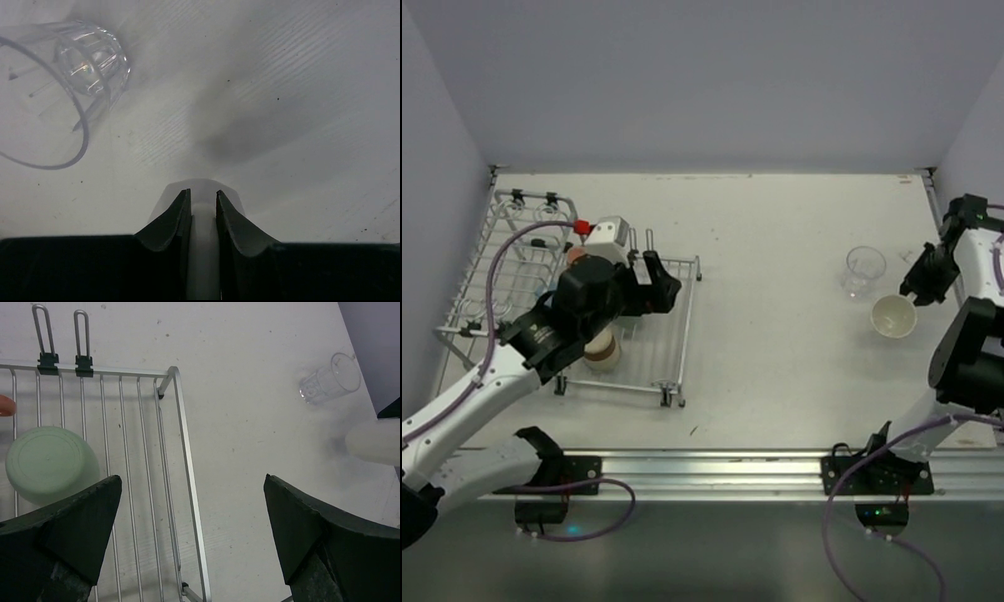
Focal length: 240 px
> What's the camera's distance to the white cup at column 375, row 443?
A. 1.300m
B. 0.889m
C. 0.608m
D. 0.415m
D
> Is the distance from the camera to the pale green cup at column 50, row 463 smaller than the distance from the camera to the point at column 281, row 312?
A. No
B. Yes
B
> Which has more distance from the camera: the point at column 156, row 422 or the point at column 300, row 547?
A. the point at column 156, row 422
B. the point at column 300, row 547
A
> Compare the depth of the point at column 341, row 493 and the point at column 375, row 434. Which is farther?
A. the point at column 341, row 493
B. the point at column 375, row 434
A
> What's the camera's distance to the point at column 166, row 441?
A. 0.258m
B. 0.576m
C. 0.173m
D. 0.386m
D
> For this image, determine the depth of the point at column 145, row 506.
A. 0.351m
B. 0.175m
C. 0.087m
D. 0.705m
A
